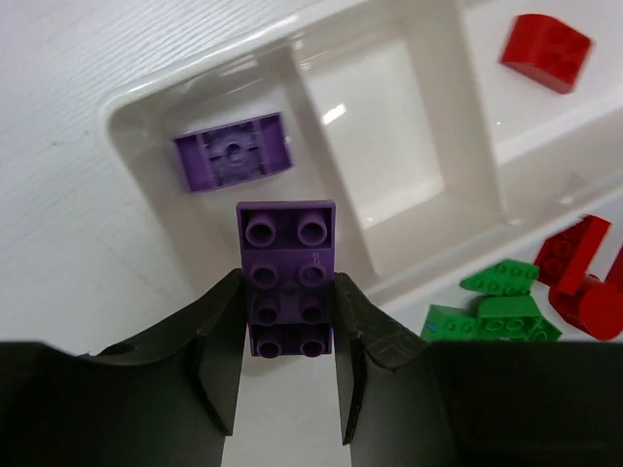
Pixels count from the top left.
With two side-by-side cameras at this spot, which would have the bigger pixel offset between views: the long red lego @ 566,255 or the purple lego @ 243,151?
the purple lego
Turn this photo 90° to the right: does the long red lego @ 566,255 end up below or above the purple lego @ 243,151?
below
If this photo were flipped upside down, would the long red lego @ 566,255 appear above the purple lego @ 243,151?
yes
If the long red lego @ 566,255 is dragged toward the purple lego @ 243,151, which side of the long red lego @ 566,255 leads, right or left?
left
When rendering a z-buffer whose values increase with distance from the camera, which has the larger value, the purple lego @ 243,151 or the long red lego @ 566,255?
the long red lego
